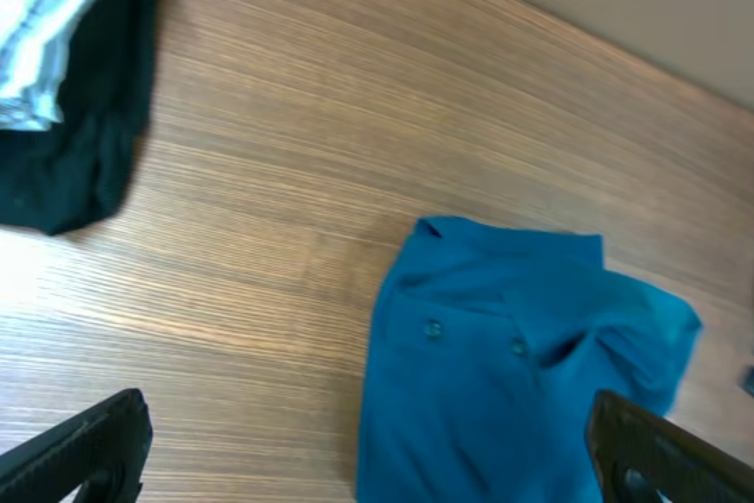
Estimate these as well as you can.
Relative to the camera, the black garment at (41, 180) sits at a depth of 273 mm.
In the gripper's forward direction, the gap from the tips to the blue shirt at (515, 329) measures 246 mm.
In the left-right direction, the black garment at (41, 180) is displaced from the claw by 200 mm to the left.
To grasp the blue shirt, the jaws have to slide right.
